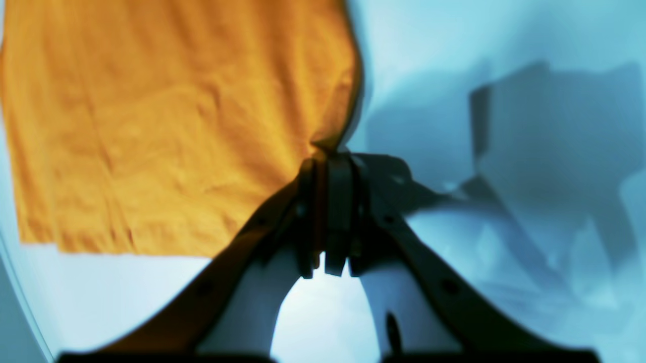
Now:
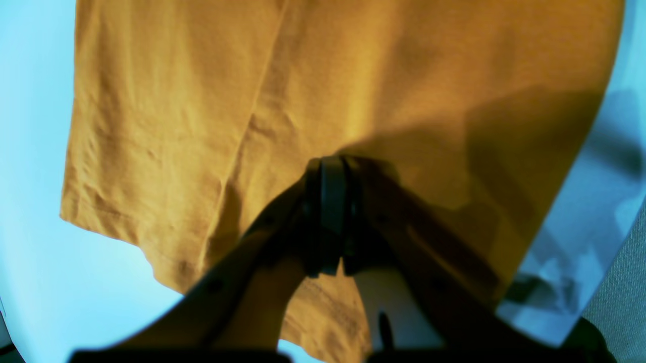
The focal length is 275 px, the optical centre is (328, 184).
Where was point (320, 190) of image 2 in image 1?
on the gripper
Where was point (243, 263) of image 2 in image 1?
on the gripper
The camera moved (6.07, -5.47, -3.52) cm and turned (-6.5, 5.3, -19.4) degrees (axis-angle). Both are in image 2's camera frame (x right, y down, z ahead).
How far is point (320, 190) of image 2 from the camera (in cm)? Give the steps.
Match in image 1: it moves with the camera, so can't triangulate
Estimated depth ~ 9.3 cm
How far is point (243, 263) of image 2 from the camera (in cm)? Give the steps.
Match in image 1: it moves with the camera, so can't triangulate
Estimated depth ~ 6.8 cm
